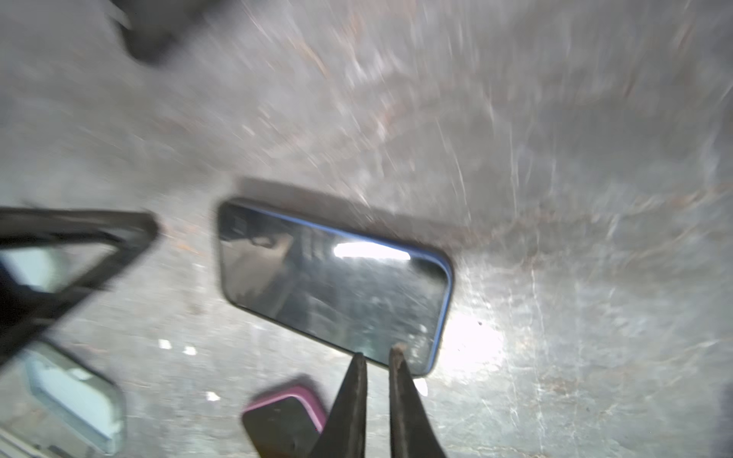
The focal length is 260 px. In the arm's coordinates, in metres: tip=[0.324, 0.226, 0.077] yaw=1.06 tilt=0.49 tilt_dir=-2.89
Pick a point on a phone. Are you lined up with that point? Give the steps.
Phone: pixel (357, 290)
Going straight down, the gripper lands at: (405, 306)
Offset right in the picture ~ -0.027 m
Offset up in the picture ~ 0.005 m
Picture right, in the arm's axes = (cos(yaw), sin(yaw)) = (cos(1.06), sin(1.06)) = (0.489, 0.872)
Picture up, in the arm's axes = (-sin(yaw), cos(yaw)) = (-0.872, 0.489)
Move = offset right * picture right + offset up * picture up = -0.027 * (0.489, 0.872) + 0.005 * (-0.872, 0.489) = (-0.018, -0.021) m
New position = tip + move = (0.324, 0.226) + (-0.018, -0.021) = (0.306, 0.205) m
Distance to move = sqrt((-0.018)**2 + (-0.021)**2) = 0.028 m
Lined up (within 0.02 m)? 0.028 >= 0.02, so no
